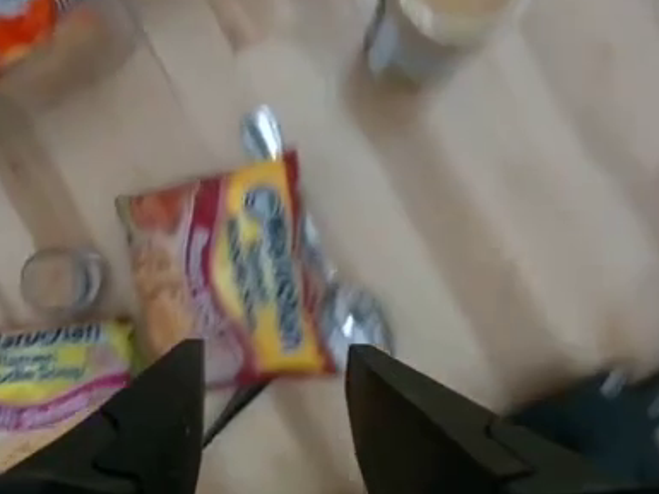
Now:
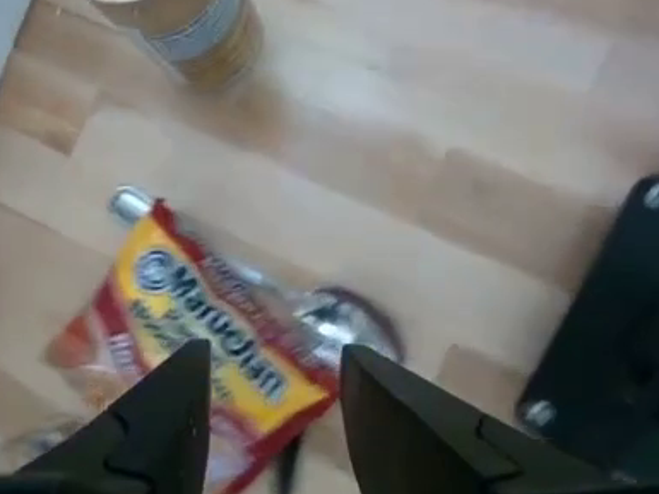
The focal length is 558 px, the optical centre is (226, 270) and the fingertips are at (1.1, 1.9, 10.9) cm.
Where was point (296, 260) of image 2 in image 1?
[354, 260]
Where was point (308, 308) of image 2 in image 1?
[347, 303]
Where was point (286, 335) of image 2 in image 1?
[319, 310]
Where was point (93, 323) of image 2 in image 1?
[186, 210]
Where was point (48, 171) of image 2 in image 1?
[210, 54]
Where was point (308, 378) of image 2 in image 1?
[320, 349]
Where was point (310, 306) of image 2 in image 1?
[349, 302]
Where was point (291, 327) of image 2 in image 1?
[324, 305]
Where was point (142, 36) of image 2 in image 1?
[394, 37]
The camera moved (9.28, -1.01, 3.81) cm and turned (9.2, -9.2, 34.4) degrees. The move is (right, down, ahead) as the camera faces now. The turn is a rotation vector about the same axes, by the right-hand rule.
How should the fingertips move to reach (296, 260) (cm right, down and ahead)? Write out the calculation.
Match in image 1: (354, 260)
Lens distortion: small
Corrected for the turn = (354, 260) rotated by (-9.2, 9.2, -34.4) degrees = (444, 245)
Parallax in x = 444 − 296 = 148 px
Pixels from centre = 444 − 226 = 218 px
Depth = (focal length × move right − pixels from centre × move ahead) / parallax = (558 × 9.28 − 218 × 3.81) / 148 = (5178.24 − 830.58) / 148 = 4347.66 / 148 = 29.4 cm
Right of the camera = (x − centre x) × depth / focal length = (296 − 226) × 29.4 / 558 = 3.7 cm
Down from the camera = (y − centre y) × depth / focal length = (260 − 270) × 29.4 / 558 = -0.5 cm
From the fingertips = (right, down, depth) − fingertips = (3.7, -0.5, 29.4) − (1.1, 1.9, 10.9) = (2.6, -2.4, 18.5) cm
Between the fingers? no
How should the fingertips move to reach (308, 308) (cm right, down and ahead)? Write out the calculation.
Match in image 1: (347, 303)
Lens distortion: small
Corrected for the turn = (347, 303) rotated by (-9.2, 9.2, -34.4) degrees = (466, 286)
Parallax in x = 466 − 308 = 158 px
Pixels from centre = 466 − 226 = 240 px
Depth = (focal length × move right − pixels from centre × move ahead) / parallax = (558 × 9.28 − 240 × 3.81) / 158 = (5178.24 − 914.4) / 158 = 4263.84 / 158 = 27.0 cm
Right of the camera = (x − centre x) × depth / focal length = (308 − 226) × 27.0 / 558 = 4.0 cm
Down from the camera = (y − centre y) × depth / focal length = (308 − 270) × 27.0 / 558 = 1.8 cm
From the fingertips = (right, down, depth) − fingertips = (4.0, 1.8, 27.0) − (1.1, 1.9, 10.9) = (2.9, -0.1, 16.1) cm
Between the fingers? no
